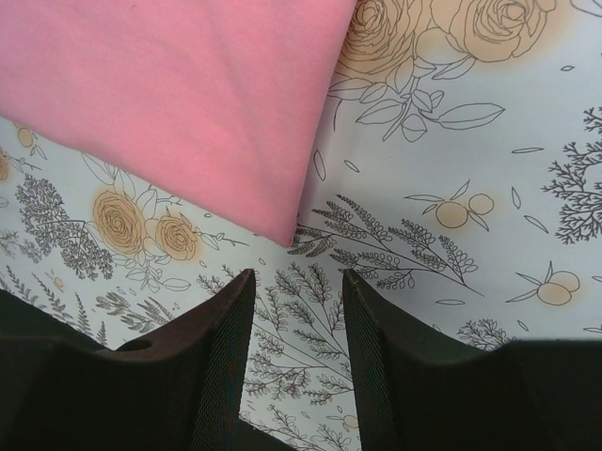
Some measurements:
tcp to the pink cloth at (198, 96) along the approach axis, how far
=> The axial distance from the jaws to the pink cloth is 5.9 centimeters.
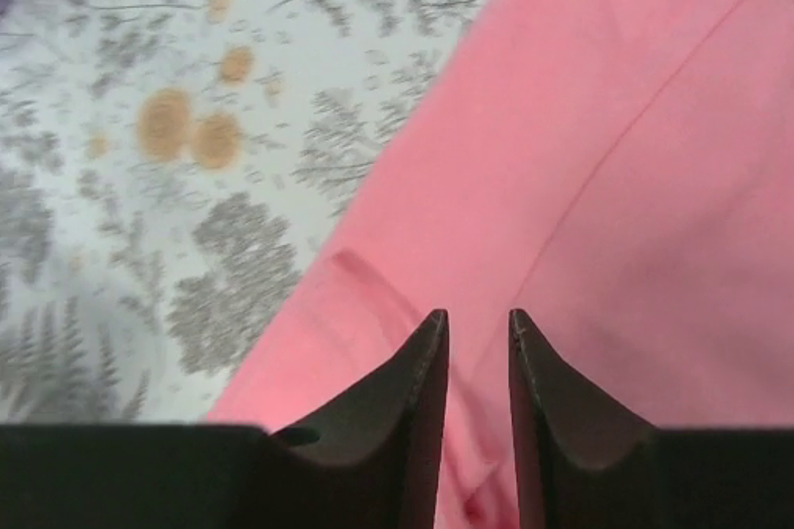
tcp to the pink cloth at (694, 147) along the approach axis, how far
=> The axial distance from the jaws to the pink cloth is 7.7 centimeters.
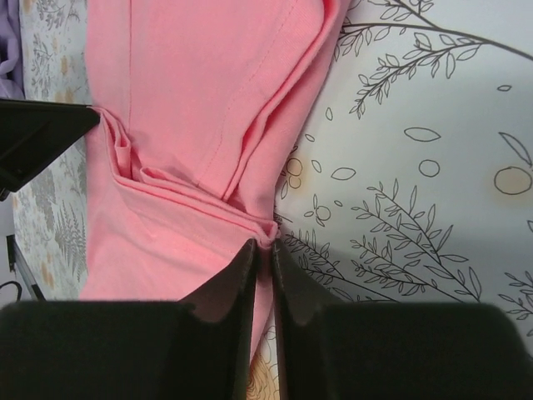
tcp to the pink cloth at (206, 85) along the approach axis, how far
=> The axial distance from the jaws to the pink cloth is 7.2 centimeters.
